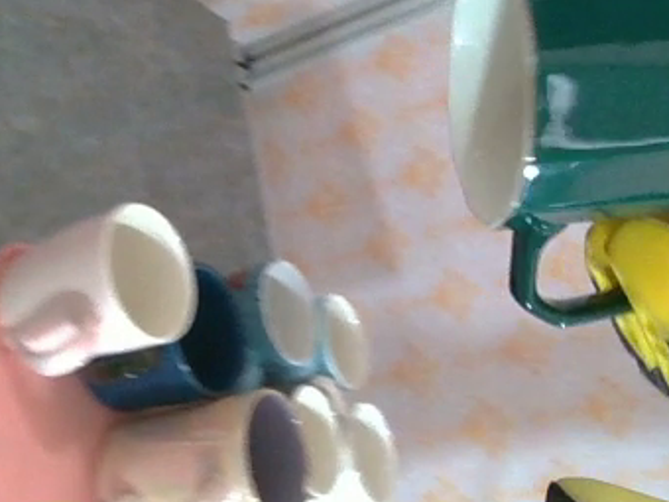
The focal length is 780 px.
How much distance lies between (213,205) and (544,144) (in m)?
0.569

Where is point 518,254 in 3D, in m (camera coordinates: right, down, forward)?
(0.057, 0.001, 0.245)

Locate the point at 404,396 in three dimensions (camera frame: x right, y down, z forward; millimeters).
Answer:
(76, 159, 852)

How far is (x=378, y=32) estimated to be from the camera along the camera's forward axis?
2.979ft

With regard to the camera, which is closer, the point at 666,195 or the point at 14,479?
the point at 666,195

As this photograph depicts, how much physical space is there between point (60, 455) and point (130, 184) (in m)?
0.235

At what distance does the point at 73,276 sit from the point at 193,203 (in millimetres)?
303

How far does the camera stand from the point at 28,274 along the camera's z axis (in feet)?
1.404

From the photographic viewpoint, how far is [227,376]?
20.97 inches

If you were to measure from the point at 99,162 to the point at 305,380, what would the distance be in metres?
0.235

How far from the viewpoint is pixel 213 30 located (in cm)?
84.2

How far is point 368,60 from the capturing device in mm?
912

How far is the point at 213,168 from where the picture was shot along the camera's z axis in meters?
0.759

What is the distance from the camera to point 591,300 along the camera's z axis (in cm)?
26.4

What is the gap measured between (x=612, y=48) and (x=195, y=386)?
1.166ft

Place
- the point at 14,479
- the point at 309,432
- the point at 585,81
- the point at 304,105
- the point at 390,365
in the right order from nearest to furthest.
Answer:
1. the point at 585,81
2. the point at 14,479
3. the point at 309,432
4. the point at 390,365
5. the point at 304,105

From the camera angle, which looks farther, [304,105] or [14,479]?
[304,105]

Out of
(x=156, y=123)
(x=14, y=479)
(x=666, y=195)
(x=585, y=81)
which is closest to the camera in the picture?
(x=585, y=81)

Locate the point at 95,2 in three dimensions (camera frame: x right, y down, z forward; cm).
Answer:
(-20.3, -21.1, 64.5)

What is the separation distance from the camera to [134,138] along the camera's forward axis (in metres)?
0.645

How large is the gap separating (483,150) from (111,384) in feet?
1.097

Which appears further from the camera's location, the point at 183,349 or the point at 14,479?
the point at 183,349

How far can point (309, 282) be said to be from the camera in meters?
0.913
